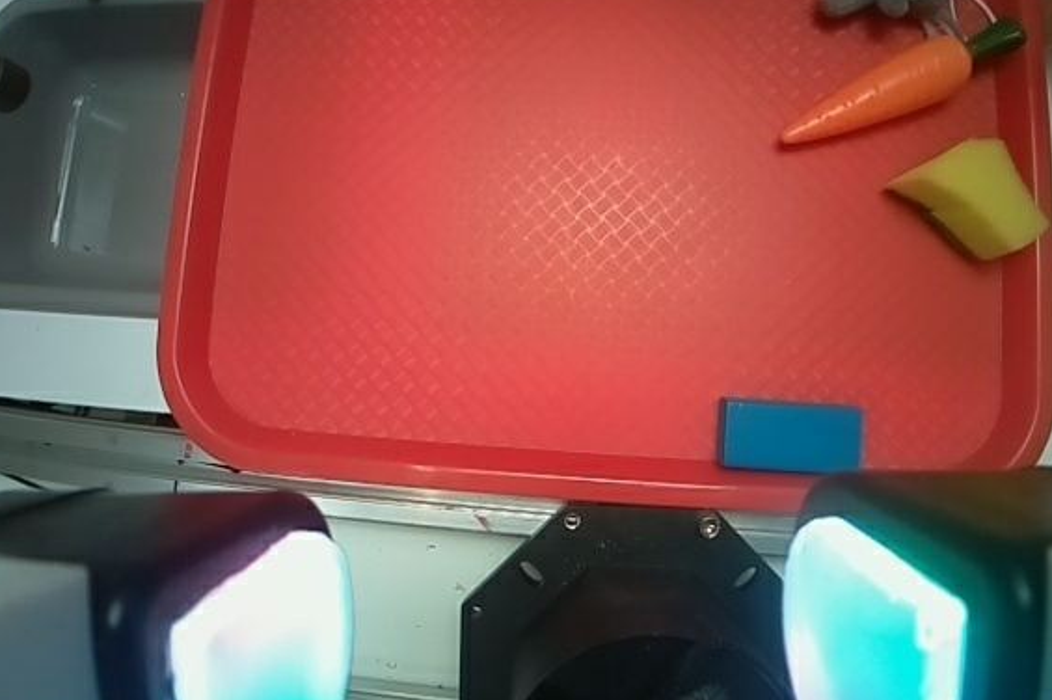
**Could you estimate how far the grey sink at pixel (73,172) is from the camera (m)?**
0.296

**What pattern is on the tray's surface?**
A woven, basket-like crosshatch texture

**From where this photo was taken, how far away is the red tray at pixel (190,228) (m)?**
0.274

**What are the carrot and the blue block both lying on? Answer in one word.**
Tray

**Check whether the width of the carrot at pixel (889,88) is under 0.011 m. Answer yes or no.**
No

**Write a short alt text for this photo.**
A robot gripper's view of a red tray holding a toy carrot, a yellow wedge-like piece and a blue block.

